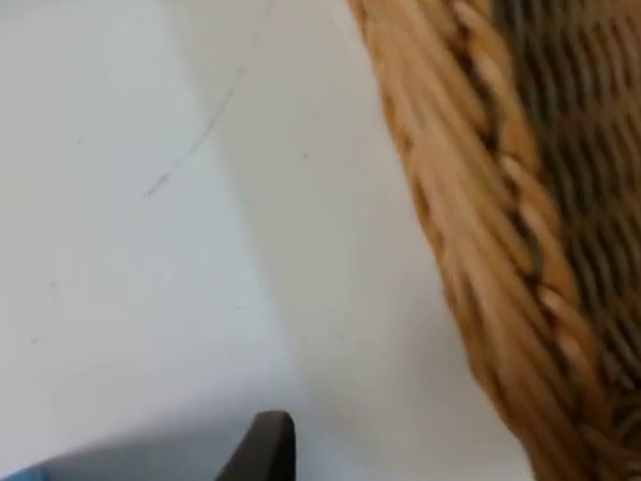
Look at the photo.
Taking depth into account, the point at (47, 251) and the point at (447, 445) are 11.0 centimetres apart.
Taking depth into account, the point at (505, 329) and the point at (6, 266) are 10.2 centimetres apart.
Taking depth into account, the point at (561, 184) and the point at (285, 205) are 7.3 centimetres apart.
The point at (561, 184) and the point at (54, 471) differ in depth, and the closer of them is the point at (54, 471).
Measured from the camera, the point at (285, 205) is 18.5 centimetres away.
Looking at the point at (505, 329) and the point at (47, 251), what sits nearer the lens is the point at (505, 329).
